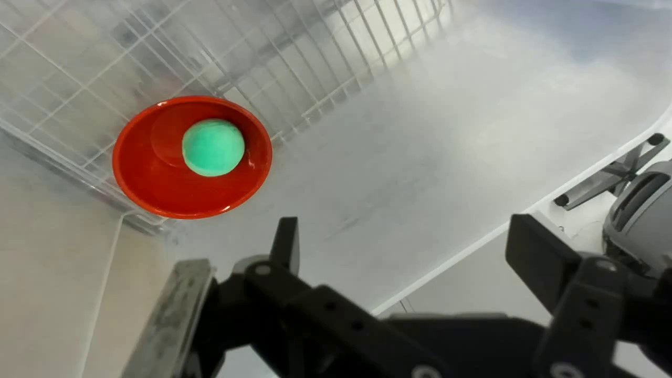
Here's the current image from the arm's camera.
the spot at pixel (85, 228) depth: 0.41m
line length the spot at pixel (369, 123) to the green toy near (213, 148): 0.21m
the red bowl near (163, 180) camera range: 0.44m
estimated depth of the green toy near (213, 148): 0.40m
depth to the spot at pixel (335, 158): 0.53m
